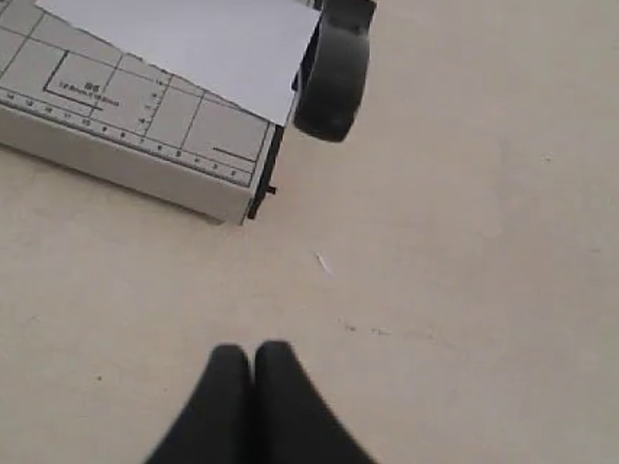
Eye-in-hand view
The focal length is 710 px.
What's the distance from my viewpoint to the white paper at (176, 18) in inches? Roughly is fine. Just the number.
17
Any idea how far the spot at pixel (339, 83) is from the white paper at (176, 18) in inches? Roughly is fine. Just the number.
9
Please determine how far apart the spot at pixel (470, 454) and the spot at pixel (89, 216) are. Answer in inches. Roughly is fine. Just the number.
9
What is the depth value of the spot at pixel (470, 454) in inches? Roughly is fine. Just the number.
14
